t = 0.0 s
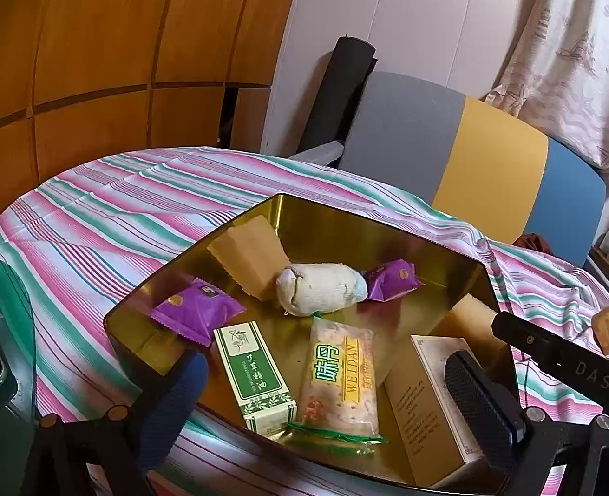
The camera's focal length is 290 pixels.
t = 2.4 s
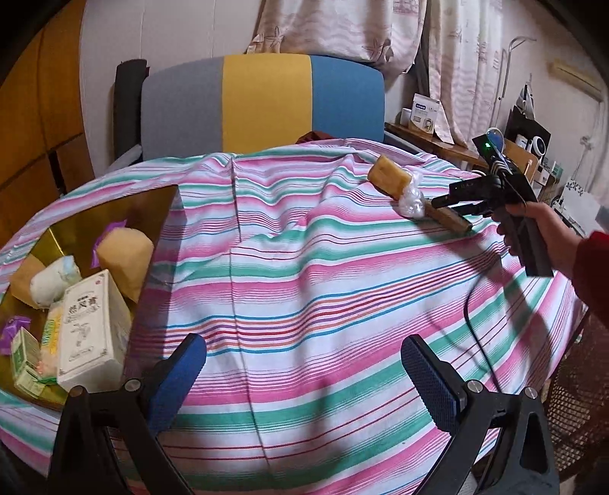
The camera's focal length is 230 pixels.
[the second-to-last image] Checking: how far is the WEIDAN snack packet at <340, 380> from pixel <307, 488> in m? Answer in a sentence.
Measured point to point, the WEIDAN snack packet at <340, 380> and pixel <307, 488> are 0.075 meters apart.

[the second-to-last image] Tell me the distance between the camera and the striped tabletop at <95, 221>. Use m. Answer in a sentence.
The camera sees the striped tabletop at <95, 221> at a depth of 0.320 meters.

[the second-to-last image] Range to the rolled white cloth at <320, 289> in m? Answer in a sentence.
The rolled white cloth at <320, 289> appears at a camera distance of 0.219 meters.

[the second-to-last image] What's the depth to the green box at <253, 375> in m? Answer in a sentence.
Along the camera's viewing axis, the green box at <253, 375> is 0.153 meters out.

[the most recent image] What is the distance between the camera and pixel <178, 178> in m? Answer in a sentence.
Pixel <178, 178> lies at roughly 0.382 meters from the camera.

